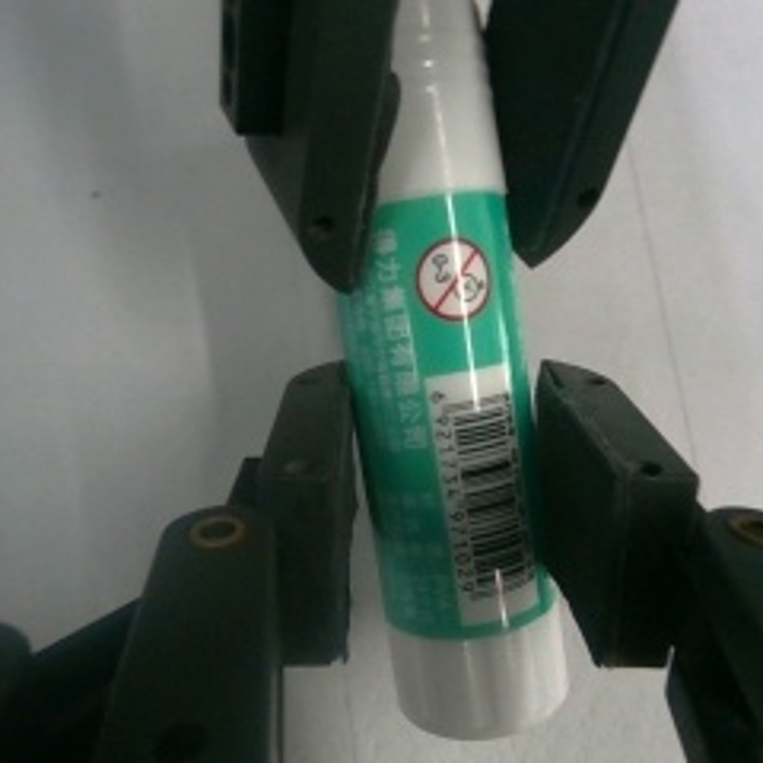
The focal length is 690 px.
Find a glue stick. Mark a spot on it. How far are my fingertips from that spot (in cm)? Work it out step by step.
Where the fingertips would meet: at (438, 421), depth ≈ 11.2 cm
Glue stick: at (437, 373), depth ≈ 7.6 cm
Ahead = object depth − fingertip depth = 7.6 − 11.2 = -3.6 cm
Right of the fingertips ≈ -0.3 cm
Down from the fingertips ≈ -0.7 cm
Distance = √(ahead² + right² + down²) = √((-3.6)² + (-0.3)² + (-0.7)²) = 3.7 cm
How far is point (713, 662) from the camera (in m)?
0.065
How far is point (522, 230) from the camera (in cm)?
9.6
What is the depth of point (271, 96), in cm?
7.2
